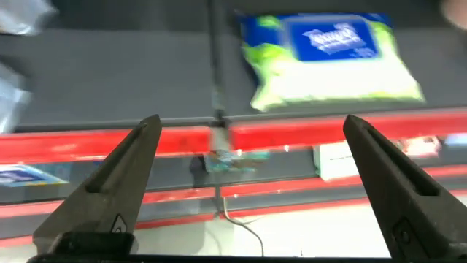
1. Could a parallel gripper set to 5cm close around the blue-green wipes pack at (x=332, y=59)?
no
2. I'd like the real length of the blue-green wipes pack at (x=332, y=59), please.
About 17.4cm.
